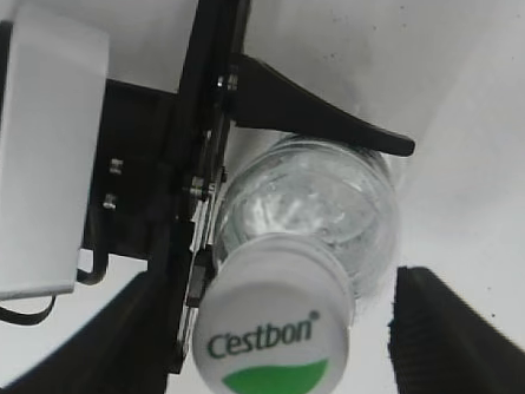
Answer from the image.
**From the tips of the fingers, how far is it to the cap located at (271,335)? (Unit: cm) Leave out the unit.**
0.7

